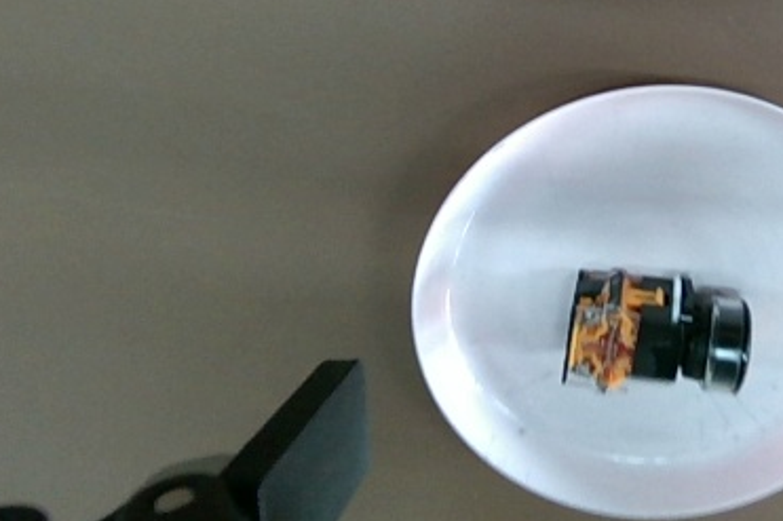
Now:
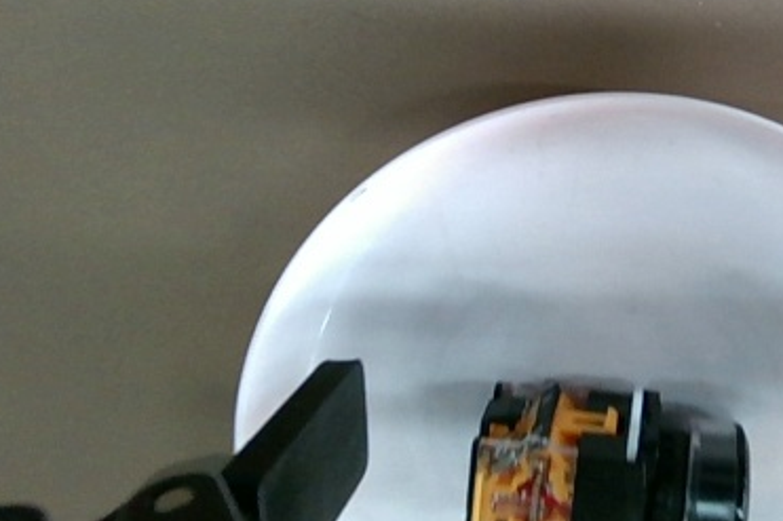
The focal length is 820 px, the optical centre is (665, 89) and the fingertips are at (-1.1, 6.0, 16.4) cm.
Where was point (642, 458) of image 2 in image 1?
[681, 322]
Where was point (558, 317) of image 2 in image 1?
[623, 226]
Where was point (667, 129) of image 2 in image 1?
[704, 106]
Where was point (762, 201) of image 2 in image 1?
[767, 153]
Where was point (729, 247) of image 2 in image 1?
[742, 183]
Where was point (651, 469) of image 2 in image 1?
[686, 328]
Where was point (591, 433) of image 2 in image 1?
[647, 304]
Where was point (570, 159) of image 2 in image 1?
[636, 122]
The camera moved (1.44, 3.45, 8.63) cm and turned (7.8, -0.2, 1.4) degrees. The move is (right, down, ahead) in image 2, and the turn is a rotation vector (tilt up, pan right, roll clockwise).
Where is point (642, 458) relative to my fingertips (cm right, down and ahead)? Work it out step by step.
Match in image 1: (681, 322)
Lens distortion: small
With the camera's turn undone = (681, 322) rotated by (-7.8, 0.2, -1.4) degrees = (692, 448)
Parallax in x = 692 − 642 = 50 px
Pixels from centre = 692 − 665 = 27 px
Depth = (focal length × move right − pixels from centre × move ahead) / parallax = (820 × 1.44 − 27 × 8.63) / 50 = (1180.8 − 233.01) / 50 = 947.79 / 50 = 19.0 cm
Right of the camera = (x − centre x) × depth / focal length = (642 − 665) × 19.0 / 820 = -0.5 cm
Down from the camera = (y − centre y) × depth / focal length = (458 − 89) × 19.0 / 820 = 8.6 cm
Offset = (right, down, depth) − fingertips = (-0.5, 8.6, 19.0) − (-1.1, 6.0, 16.4) = (0.6, 2.6, 2.6) cm
Is that point where the fingertips would close? no
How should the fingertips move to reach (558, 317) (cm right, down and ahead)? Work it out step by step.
Match in image 1: (623, 226)
Lens distortion: small
With the camera's turn undone = (623, 226) rotated by (-7.8, 0.2, -1.4) degrees = (629, 345)
Parallax in x = 629 − 558 = 71 px
Pixels from centre = 629 − 665 = -36 px
Depth = (focal length × move right − pixels from centre × move ahead) / parallax = (820 × 1.44 − (-36) × 8.63) / 71 = (1180.8 − (-310.68)) / 71 = 1491.48 / 71 = 21.0 cm
Right of the camera = (x − centre x) × depth / focal length = (558 − 665) × 21.0 / 820 = -2.7 cm
Down from the camera = (y − centre y) × depth / focal length = (317 − 89) × 21.0 / 820 = 5.8 cm
Offset = (right, down, depth) − fingertips = (-2.7, 5.8, 21.0) − (-1.1, 6.0, 16.4) = (-1.6, -0.2, 4.6) cm
Is that point where the fingertips would close? no
